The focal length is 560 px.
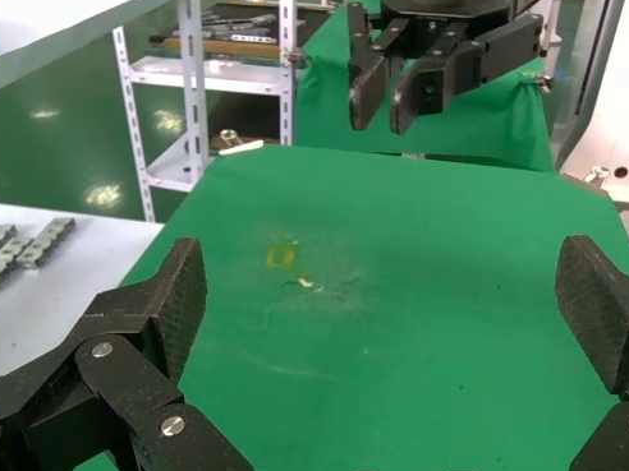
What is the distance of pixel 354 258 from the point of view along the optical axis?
2.120ft

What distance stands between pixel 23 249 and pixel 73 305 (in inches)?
5.43

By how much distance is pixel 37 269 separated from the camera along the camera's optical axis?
76.2 cm

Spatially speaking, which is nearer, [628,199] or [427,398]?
[427,398]

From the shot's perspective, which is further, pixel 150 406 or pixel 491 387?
pixel 491 387

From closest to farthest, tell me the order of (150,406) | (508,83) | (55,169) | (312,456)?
1. (150,406)
2. (312,456)
3. (508,83)
4. (55,169)

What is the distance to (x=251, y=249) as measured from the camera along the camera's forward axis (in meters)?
0.65

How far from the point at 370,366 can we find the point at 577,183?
18.42 inches

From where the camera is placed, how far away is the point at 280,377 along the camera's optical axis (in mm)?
508

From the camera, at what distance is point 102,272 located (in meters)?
0.77

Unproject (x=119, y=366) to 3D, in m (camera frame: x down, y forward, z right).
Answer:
(0.024, 0.104, -0.036)

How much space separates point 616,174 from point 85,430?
1.76 metres

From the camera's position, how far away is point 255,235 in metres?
0.67

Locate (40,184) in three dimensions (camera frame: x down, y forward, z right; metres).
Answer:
(-0.205, 2.258, -1.092)

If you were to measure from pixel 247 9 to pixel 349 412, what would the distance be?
1.49m

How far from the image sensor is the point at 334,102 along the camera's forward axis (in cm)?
126.5

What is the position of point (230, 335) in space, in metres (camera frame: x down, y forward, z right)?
(0.096, 0.545, -0.080)

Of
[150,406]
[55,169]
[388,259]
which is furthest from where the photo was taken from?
[55,169]

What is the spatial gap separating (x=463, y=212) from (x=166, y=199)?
1.53m

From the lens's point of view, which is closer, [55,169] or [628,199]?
[628,199]

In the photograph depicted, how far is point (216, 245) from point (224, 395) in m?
0.21

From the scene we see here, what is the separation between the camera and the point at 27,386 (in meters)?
0.10

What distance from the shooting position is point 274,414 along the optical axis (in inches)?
18.73
